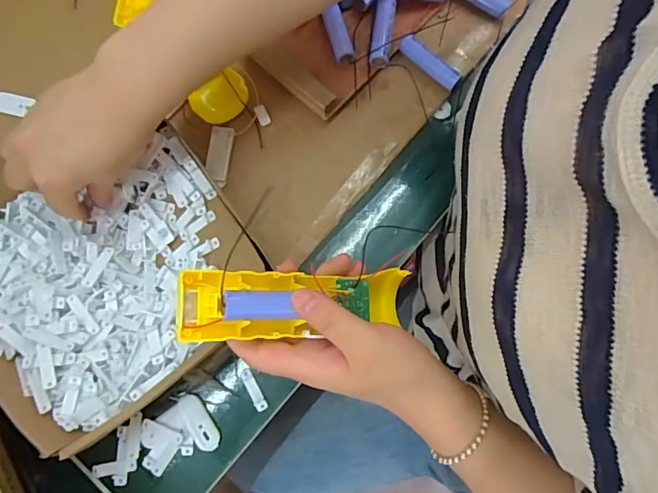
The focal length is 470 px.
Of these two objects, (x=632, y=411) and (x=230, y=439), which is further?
(x=230, y=439)

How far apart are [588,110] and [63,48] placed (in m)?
0.494

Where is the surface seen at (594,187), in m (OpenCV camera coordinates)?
(0.115, -0.026, 0.198)

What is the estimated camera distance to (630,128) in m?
0.179

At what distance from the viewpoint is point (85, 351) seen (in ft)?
1.270

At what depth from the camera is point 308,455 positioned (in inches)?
20.52

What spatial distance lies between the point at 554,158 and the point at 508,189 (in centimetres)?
3.5

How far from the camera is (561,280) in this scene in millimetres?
217

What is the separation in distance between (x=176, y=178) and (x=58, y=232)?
0.342 ft

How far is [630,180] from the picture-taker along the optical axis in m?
0.181

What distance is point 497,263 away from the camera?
0.254 m

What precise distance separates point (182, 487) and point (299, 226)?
0.793 ft

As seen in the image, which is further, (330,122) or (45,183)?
(330,122)

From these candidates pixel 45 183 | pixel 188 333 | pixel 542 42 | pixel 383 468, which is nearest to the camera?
pixel 542 42

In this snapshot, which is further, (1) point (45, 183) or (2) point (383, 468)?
(2) point (383, 468)

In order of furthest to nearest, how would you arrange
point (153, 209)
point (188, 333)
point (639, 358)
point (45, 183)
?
point (153, 209)
point (45, 183)
point (188, 333)
point (639, 358)

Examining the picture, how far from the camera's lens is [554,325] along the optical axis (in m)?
0.219

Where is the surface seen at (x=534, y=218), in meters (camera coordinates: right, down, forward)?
(0.104, -0.014, 0.234)

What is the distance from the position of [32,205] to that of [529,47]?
0.396 m

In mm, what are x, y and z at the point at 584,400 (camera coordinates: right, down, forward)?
(116, 70, 208)

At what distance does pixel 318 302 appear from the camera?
289 mm

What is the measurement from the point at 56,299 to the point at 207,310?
17.9 cm

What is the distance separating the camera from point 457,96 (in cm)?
46.3
